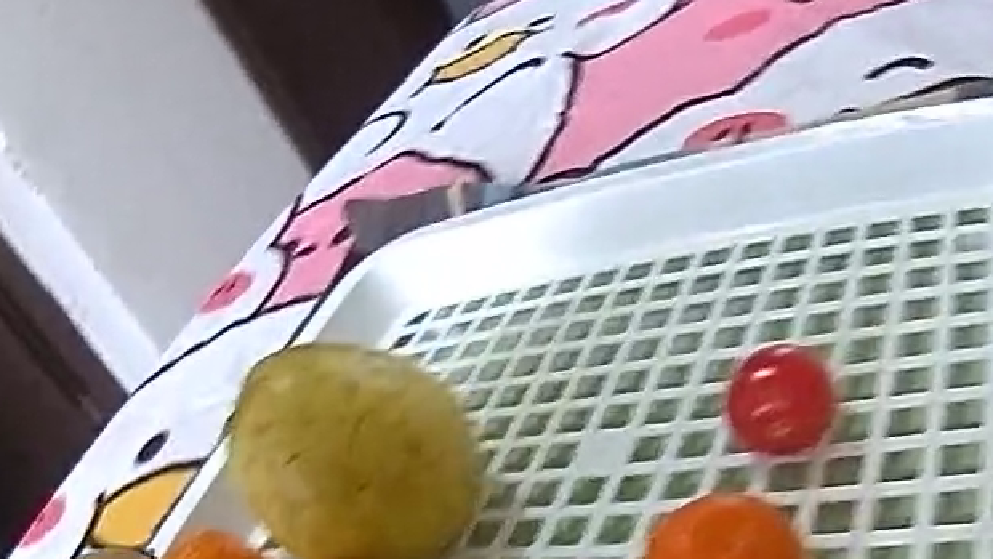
Starting at the middle of the photo, does the path to the red tomato at (777,394) head away from or towards the right border?
Answer: towards
In the picture, is moving to the red tomato at (777,394) from the centre a move towards or away from the right edge?
Answer: towards
